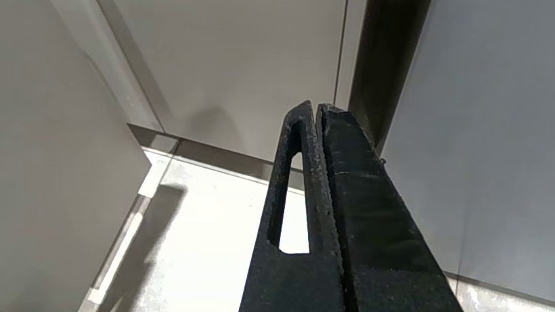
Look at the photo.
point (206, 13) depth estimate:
0.497 m
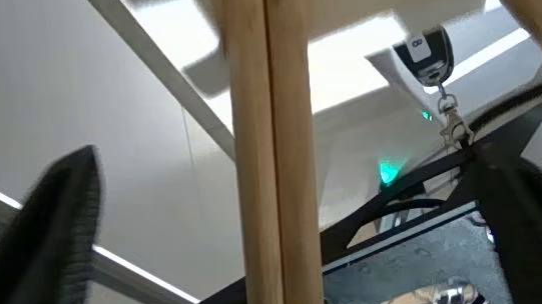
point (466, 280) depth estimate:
0.342 m
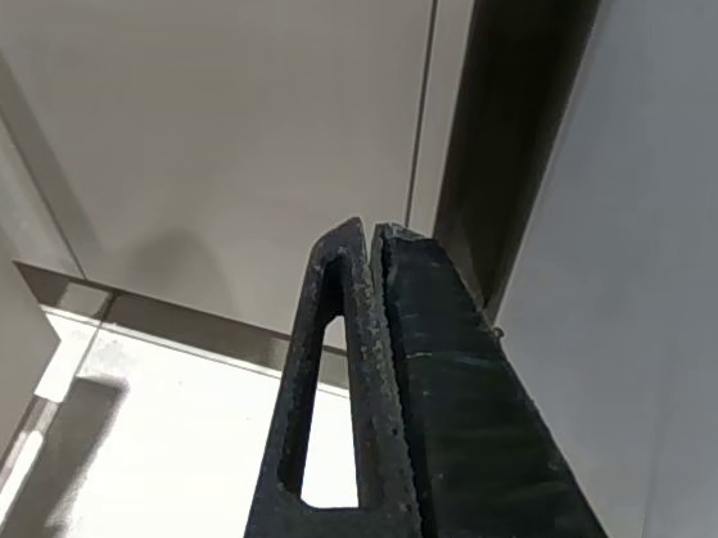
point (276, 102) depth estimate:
0.509 m
